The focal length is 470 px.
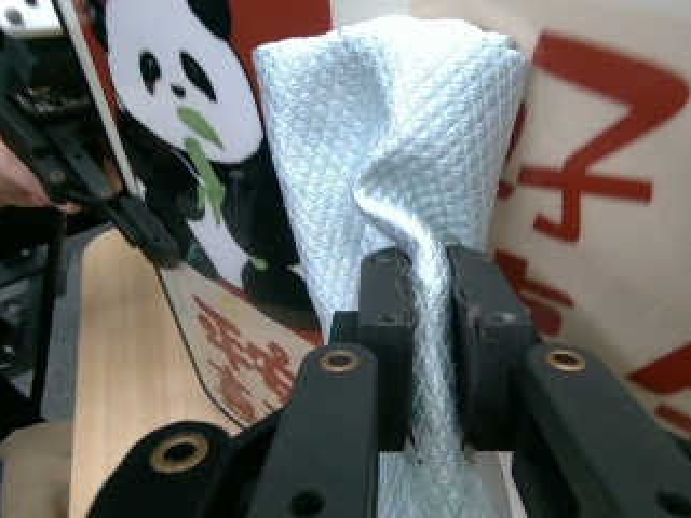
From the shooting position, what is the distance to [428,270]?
0.294 feet

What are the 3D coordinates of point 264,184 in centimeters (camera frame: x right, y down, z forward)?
(-2.9, -2.7, 17.3)

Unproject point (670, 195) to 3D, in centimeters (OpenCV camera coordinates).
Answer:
(6.1, -1.2, 8.3)

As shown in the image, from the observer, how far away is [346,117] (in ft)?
0.319

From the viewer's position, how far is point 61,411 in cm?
117.3

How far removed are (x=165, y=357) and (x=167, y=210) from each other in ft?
0.705

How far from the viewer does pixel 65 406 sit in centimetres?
117.7

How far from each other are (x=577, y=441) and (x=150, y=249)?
0.767 feet

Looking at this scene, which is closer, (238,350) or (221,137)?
(221,137)

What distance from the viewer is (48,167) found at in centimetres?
24.2

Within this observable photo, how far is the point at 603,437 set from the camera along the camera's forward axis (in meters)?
0.053

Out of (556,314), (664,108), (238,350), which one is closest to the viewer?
(664,108)

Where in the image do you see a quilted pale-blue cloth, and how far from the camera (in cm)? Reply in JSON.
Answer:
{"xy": [404, 139], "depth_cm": 8.5}

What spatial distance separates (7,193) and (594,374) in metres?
0.367

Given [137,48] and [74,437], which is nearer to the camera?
[137,48]

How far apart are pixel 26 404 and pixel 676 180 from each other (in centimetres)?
61.6

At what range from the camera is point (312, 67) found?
9.4cm

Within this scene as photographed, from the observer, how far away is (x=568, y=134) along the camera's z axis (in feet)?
0.299
